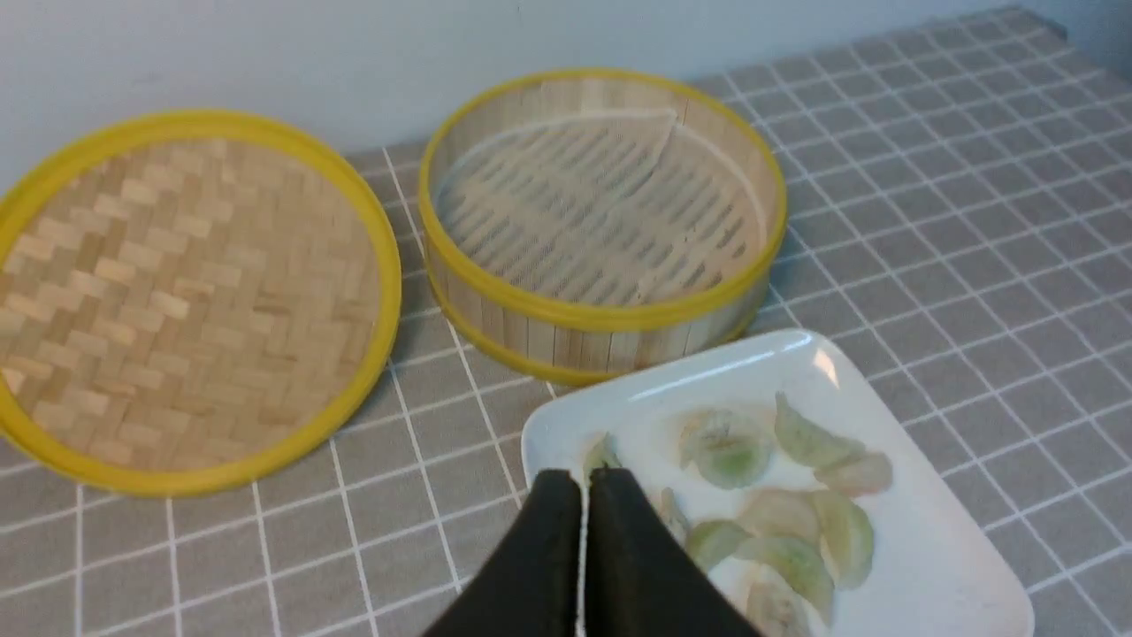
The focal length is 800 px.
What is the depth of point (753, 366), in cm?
53.2
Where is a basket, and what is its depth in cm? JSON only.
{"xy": [603, 188], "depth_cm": 61.5}
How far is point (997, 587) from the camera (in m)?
0.440
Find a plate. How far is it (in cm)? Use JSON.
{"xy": [941, 589], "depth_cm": 44.5}
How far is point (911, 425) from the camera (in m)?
0.525
